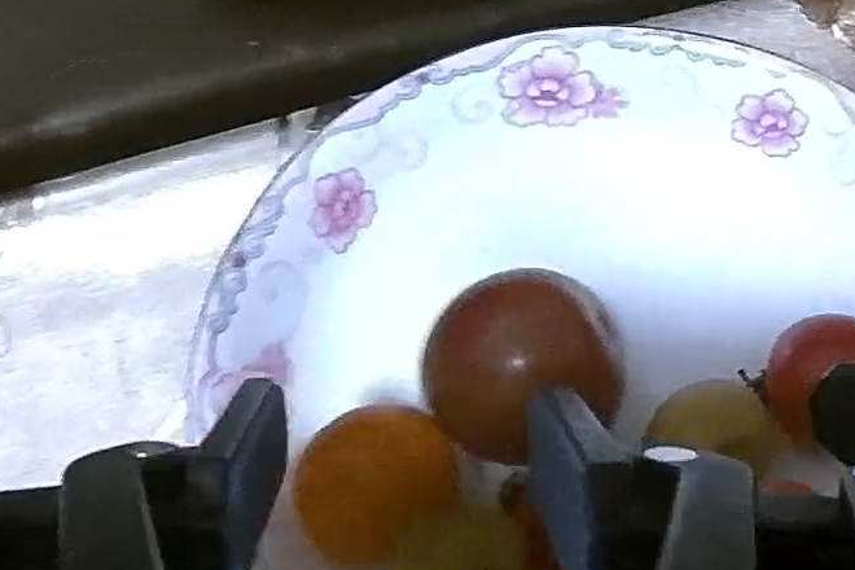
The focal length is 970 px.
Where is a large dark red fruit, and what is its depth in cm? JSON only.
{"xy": [509, 336], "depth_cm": 18.3}
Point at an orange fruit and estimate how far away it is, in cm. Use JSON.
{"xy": [372, 470], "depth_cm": 17.9}
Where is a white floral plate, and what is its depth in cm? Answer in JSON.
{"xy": [718, 189], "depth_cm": 23.7}
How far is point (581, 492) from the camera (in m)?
0.11
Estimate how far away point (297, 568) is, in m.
0.18
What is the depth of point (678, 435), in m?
0.18
